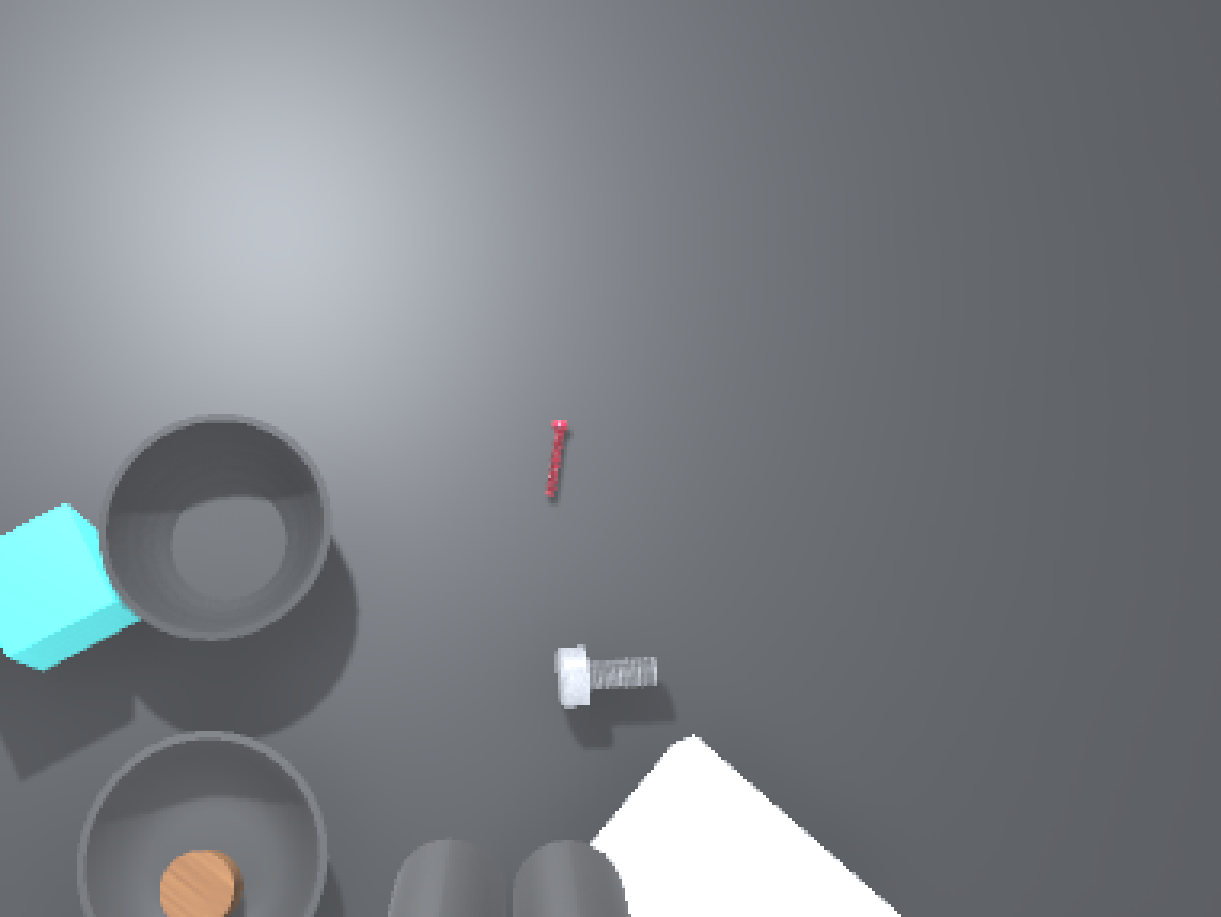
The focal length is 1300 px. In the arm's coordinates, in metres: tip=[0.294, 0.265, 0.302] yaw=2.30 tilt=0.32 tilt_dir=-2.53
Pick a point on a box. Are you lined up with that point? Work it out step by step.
Box: at (741, 912)
Where the gripper would land: (470, 854)
Gap right in the image ≈ 0.093 m
Gap up in the image ≈ -0.017 m
Image right, in the arm's axes = (cos(yaw), sin(yaw)) = (cos(2.30), sin(2.30)) = (-0.666, 0.746)
Image up, in the arm's axes = (-sin(yaw), cos(yaw)) = (-0.746, -0.666)
Move = gap right * image right + gap up * image up = 0.093 * (-0.666, 0.746) + (-0.017) * (-0.746, -0.666) = (-0.049, 0.081) m
Target = tip + move = (0.294, 0.265) + (-0.049, 0.081) = (0.245, 0.346) m
Length of the move = sqrt((-0.049)^2 + 0.081^2) = 0.095 m
Lined up (within 0.02 m)? 0.095 >= 0.02, so no
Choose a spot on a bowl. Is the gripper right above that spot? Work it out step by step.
Bowl: at (190, 816)
Where the gripper would land: (470, 854)
Gap right in the image ≈ -0.108 m
Gap up in the image ≈ 0.012 m
Image right, in the arm's axes = (cos(yaw), sin(yaw)) = (cos(2.30), sin(2.30)) = (-0.666, 0.746)
Image up, in the arm's axes = (-sin(yaw), cos(yaw)) = (-0.746, -0.666)
Move = gap right * image right + gap up * image up = -0.108 * (-0.666, 0.746) + 0.012 * (-0.746, -0.666) = (0.063, -0.089) m
Target = tip + move = (0.294, 0.265) + (0.063, -0.089) = (0.357, 0.176) m
Length of the move = sqrt(0.063^2 + (-0.089)^2) = 0.109 m
Lined up (within 0.02 m)? 0.109 >= 0.02, so no
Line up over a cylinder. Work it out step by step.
Cylinder: at (200, 889)
Where the gripper would land: (470, 854)
Gap right in the image ≈ -0.098 m
Gap up in the image ≈ -0.013 m
Image right, in the arm's axes = (cos(yaw), sin(yaw)) = (cos(2.30), sin(2.30)) = (-0.666, 0.746)
Image up, in the arm's axes = (-sin(yaw), cos(yaw)) = (-0.746, -0.666)
Move = gap right * image right + gap up * image up = -0.098 * (-0.666, 0.746) + (-0.013) * (-0.746, -0.666) = (0.075, -0.064) m
Target = tip + move = (0.294, 0.265) + (0.075, -0.064) = (0.369, 0.201) m
Length of the move = sqrt(0.075^2 + (-0.064)^2) = 0.099 m
Lined up already (within 0.02 m)? 0.099 >= 0.02, so no
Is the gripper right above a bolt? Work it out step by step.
Bolt: at (597, 674)
Where the gripper would land: (470, 854)
Gap right in the image ≈ 0.048 m
Gap up in the image ≈ 0.067 m
Image right, in the arm's axes = (cos(yaw), sin(yaw)) = (cos(2.30), sin(2.30)) = (-0.666, 0.746)
Image up, in the arm's axes = (-sin(yaw), cos(yaw)) = (-0.746, -0.666)
Move = gap right * image right + gap up * image up = 0.048 * (-0.666, 0.746) + 0.067 * (-0.746, -0.666) = (-0.082, -0.009) m
Target = tip + move = (0.294, 0.265) + (-0.082, -0.009) = (0.212, 0.256) m
Length of the move = sqrt((-0.082)^2 + (-0.009)^2) = 0.082 m
Lined up (within 0.02 m)? 0.082 >= 0.02, so no
